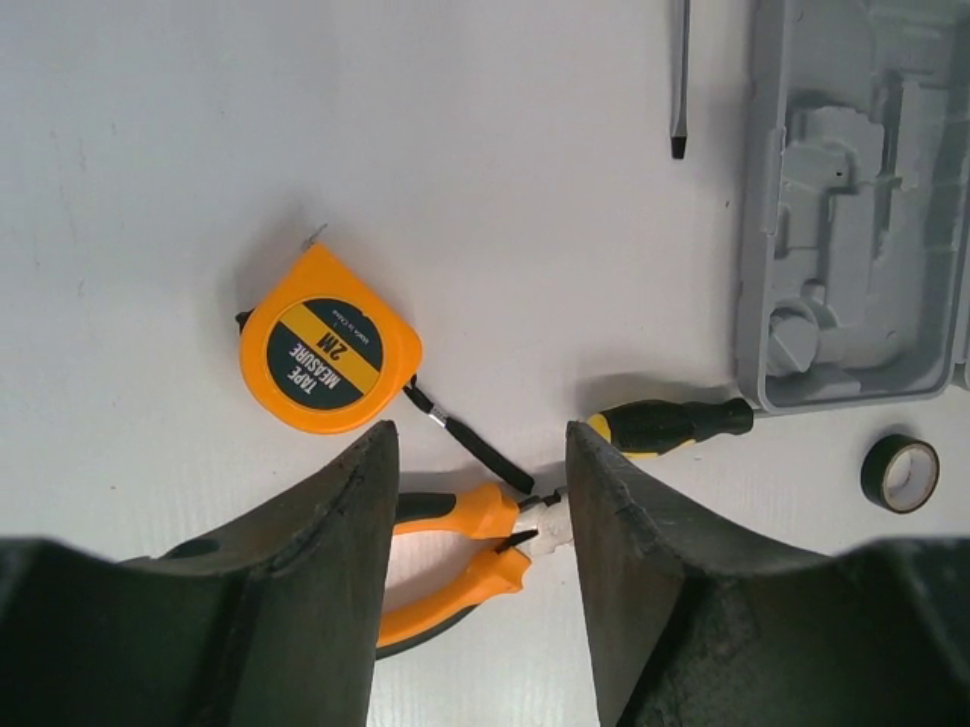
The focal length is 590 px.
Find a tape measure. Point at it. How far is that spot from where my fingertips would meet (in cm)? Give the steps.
Where the fingertips would meet: pixel (480, 438), depth ≈ 14.9 cm
Tape measure: pixel (328, 355), depth ≈ 21.2 cm
Ahead = object depth - fingertip depth = 21.2 - 14.9 = 6.3 cm
Right of the fingertips ≈ -5.6 cm
Down from the fingertips ≈ -2.2 cm
Straight-line distance = sqrt(ahead^2 + right^2 + down^2) = sqrt(6.3^2 + (-5.6)^2 + (-2.2)^2) = 8.7 cm
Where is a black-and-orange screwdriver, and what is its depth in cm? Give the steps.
Position in the image: (652, 427)
Edge pixels: (671, 401), (671, 448)
Size in pixels = 448 - 401 = 47 px
True size ≈ 2.0 cm
Distance = focal length * true size / size in pixels = 590 * 2.0 / 47 = 25.1 cm
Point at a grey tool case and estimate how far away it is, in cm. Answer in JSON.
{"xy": [854, 302], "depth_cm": 28.0}
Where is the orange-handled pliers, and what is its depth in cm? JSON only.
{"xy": [534, 526], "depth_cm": 25.1}
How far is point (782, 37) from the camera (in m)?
0.247
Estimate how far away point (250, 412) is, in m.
0.226
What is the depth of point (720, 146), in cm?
26.3
